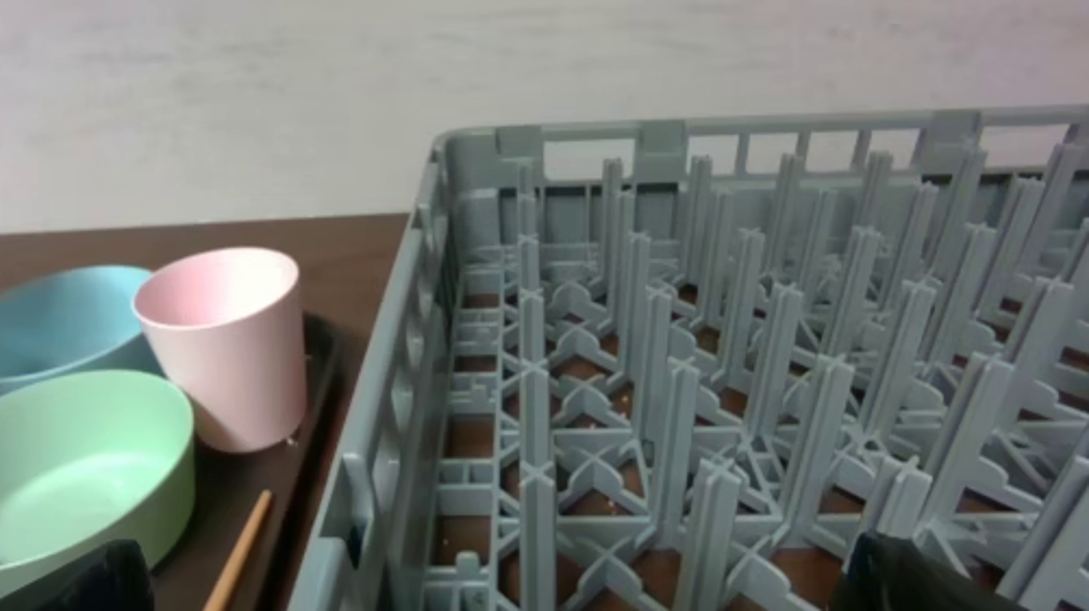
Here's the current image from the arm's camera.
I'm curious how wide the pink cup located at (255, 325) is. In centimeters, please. 6.4 cm
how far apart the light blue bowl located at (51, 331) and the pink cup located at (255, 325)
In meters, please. 0.200 m
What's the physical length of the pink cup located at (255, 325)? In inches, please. 3.9 in
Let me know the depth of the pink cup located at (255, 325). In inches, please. 12.1 in
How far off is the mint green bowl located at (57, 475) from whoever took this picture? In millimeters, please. 336 mm
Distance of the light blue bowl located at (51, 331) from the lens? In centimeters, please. 42.5 cm
